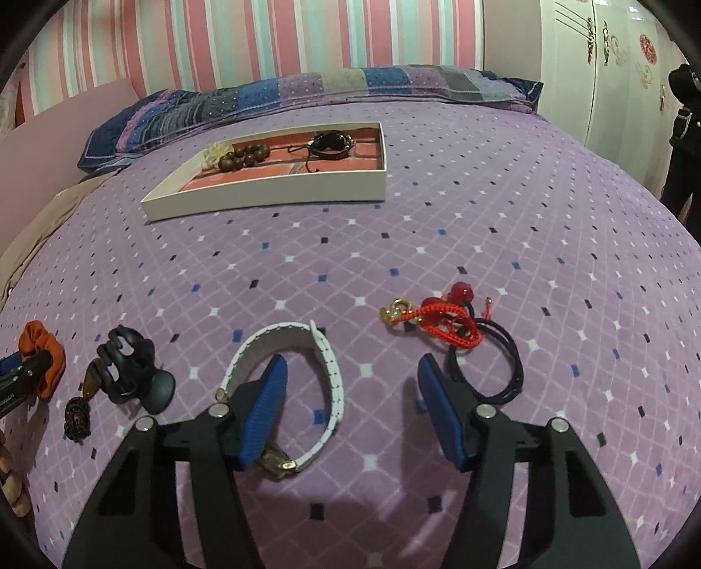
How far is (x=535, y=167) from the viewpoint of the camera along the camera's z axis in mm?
351

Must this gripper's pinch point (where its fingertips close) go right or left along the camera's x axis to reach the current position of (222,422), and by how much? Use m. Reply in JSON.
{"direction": "left", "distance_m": 0.040}

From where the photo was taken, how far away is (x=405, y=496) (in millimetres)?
93

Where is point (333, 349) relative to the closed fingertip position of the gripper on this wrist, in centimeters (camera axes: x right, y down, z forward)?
(-1.1, -0.1, 2.4)

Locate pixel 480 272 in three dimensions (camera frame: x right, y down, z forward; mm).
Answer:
(100, -11, 193)

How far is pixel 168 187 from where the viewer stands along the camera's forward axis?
1.096ft

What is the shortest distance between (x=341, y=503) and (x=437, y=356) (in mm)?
93

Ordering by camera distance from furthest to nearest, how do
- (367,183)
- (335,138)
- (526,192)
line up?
(335,138), (526,192), (367,183)

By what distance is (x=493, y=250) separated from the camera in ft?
0.690

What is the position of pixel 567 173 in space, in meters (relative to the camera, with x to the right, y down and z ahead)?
(0.396, -0.208, 0.343)

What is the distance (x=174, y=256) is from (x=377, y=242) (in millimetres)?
206

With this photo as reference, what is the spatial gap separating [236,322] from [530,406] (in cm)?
19.0

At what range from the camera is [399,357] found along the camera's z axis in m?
0.146

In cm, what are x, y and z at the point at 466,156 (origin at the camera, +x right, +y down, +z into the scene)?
(18.6, -21.1, 37.1)

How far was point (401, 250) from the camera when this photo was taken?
216mm

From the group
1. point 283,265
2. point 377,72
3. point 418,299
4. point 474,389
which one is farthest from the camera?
point 377,72

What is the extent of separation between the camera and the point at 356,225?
248 millimetres

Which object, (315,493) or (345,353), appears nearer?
(315,493)

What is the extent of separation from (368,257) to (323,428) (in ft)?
0.438

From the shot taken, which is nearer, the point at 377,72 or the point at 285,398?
the point at 285,398

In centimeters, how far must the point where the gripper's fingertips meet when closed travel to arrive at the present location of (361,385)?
1.7

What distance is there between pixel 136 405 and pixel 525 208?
0.409 metres

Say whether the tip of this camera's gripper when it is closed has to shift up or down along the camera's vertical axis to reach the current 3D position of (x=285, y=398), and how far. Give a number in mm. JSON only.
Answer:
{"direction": "down", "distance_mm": 23}

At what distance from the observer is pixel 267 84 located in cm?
79.4

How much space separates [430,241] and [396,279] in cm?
5.8

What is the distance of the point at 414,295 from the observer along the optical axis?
0.593ft
